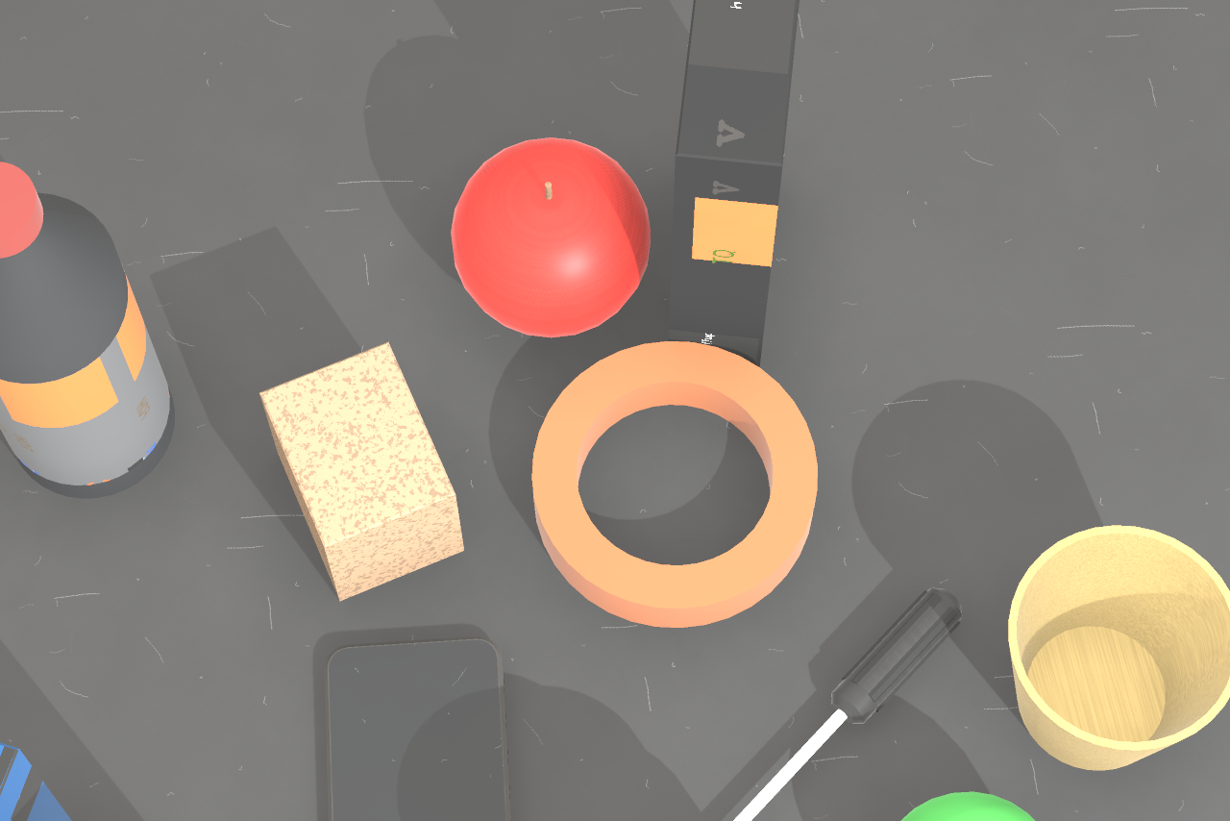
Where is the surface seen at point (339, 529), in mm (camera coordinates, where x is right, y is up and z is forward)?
(-101, -44, 1060)

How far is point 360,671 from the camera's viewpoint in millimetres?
1098

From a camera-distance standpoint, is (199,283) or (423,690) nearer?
(423,690)

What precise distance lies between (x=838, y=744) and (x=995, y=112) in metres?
0.280

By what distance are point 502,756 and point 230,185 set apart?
10.65 inches

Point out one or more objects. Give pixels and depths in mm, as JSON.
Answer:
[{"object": "screwdriver", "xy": [875, 678], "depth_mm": 1087}]

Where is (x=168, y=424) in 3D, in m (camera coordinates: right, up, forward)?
(-0.176, -0.005, 1.134)

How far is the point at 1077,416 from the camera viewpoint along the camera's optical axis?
1146 millimetres

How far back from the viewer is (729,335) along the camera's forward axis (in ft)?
3.683

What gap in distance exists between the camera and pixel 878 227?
1.177 meters

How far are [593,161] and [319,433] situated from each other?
0.152 metres

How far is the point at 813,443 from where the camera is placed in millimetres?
1116

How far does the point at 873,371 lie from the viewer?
115.3 centimetres

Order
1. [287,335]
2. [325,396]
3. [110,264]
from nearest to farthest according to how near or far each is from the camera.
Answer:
[110,264]
[325,396]
[287,335]

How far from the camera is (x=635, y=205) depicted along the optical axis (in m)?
1.119

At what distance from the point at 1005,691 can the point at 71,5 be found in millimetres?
485

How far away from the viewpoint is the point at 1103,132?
1193mm

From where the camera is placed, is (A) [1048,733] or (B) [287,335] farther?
(B) [287,335]
